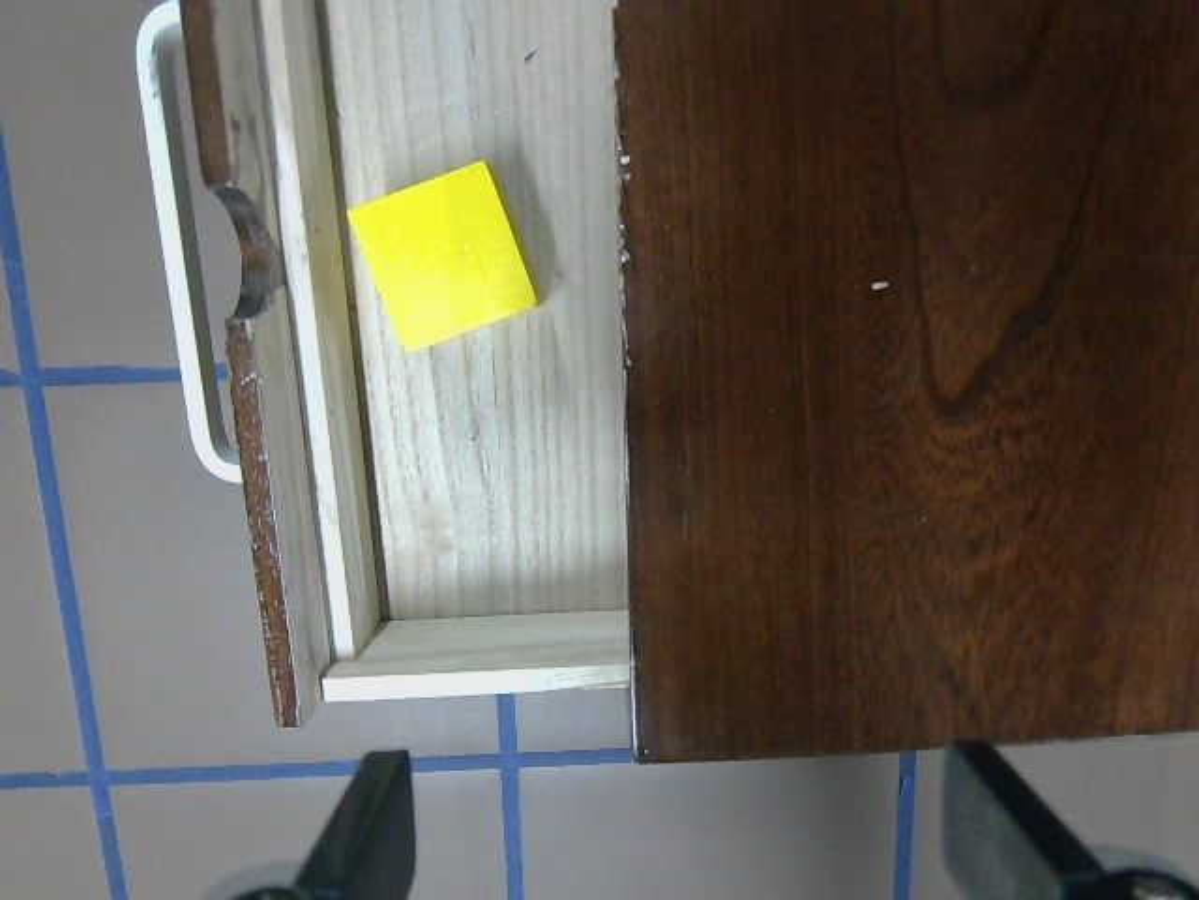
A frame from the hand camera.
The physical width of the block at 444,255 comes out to 50 mm.
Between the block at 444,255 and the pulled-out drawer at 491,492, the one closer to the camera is the block.
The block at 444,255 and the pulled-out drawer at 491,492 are 106 mm apart.
